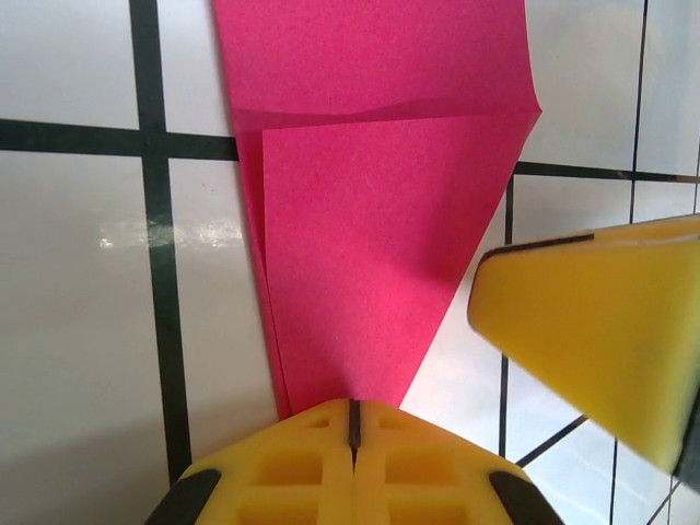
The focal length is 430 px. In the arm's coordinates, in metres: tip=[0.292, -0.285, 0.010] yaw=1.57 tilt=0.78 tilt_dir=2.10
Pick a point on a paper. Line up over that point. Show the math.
Paper: pixel (372, 219)
Going straight down, the gripper lands at: (343, 416)
Gap right in the picture: about 0.006 m
Gap up in the picture: about 0.044 m
Picture right, in the arm's axes = (cos(yaw), sin(yaw)) = (cos(1.57), sin(1.57)) = (0.001, 1.000)
Picture up, in the arm's axes = (-sin(yaw), cos(yaw)) = (-1.000, 0.001)
Move = gap right * picture right + gap up * picture up = 0.006 * (0.001, 1.000) + 0.044 * (-1.000, 0.001) = (-0.044, 0.006) m
New position = tip + move = (0.292, -0.285) + (-0.044, 0.006) = (0.248, -0.279) m
Distance to move = sqrt((-0.044)^2 + 0.006^2) = 0.044 m
Lined up already (within 0.02 m)? 0.044 >= 0.02, so no
